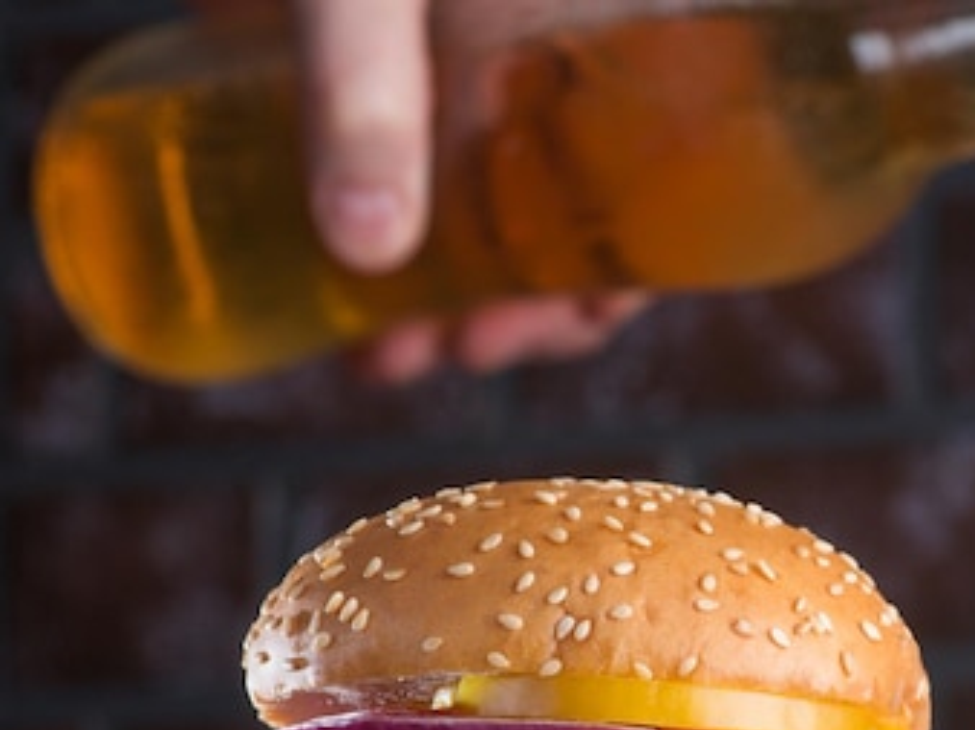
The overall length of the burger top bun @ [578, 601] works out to one hundred millimetres.
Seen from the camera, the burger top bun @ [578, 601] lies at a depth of six hundred seventy-five millimetres.
